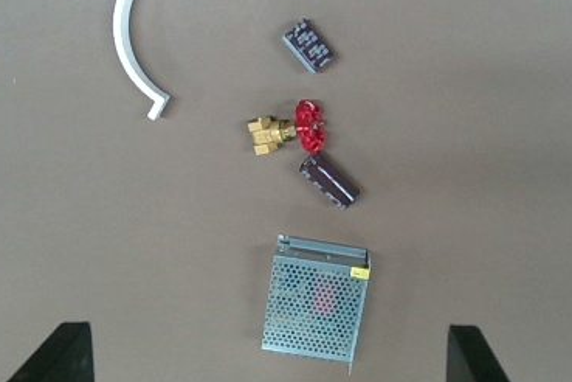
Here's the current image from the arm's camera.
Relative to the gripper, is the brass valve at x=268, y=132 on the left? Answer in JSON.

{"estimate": true}

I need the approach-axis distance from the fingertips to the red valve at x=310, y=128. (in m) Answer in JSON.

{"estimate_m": 0.418}

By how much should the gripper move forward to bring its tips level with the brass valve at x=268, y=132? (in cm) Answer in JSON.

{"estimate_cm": 43.8}

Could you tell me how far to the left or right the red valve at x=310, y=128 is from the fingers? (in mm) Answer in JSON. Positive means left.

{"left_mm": -13}

